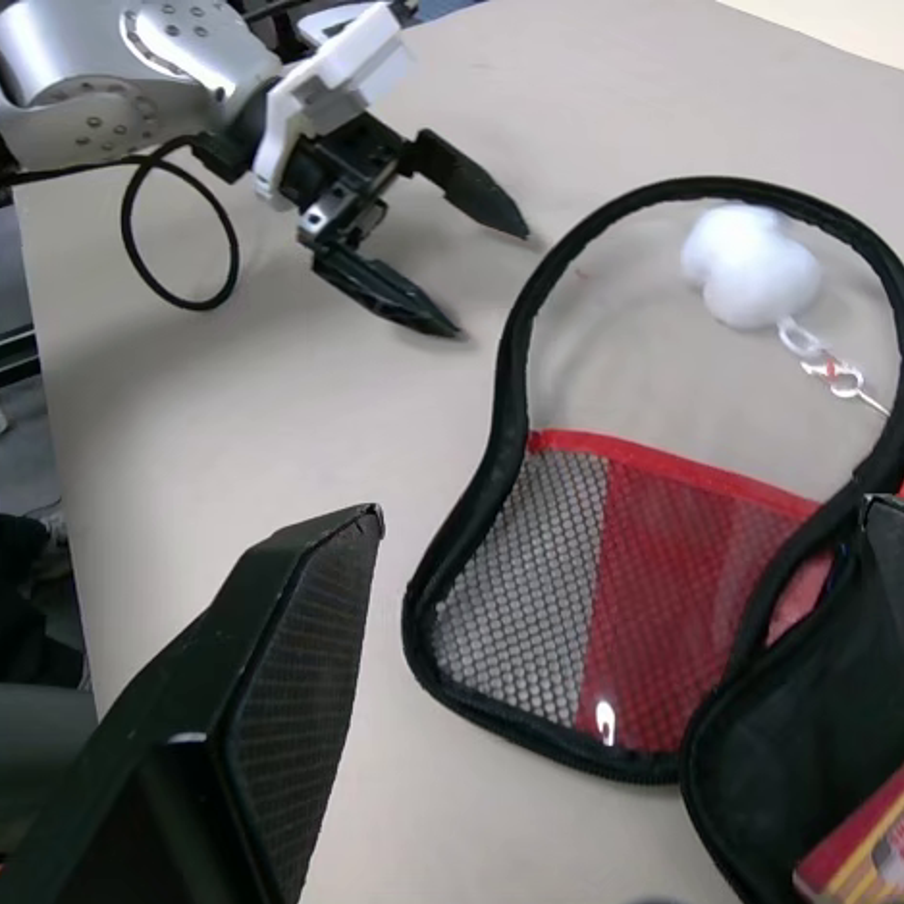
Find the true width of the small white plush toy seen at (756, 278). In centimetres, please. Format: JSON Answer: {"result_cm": 6.4}
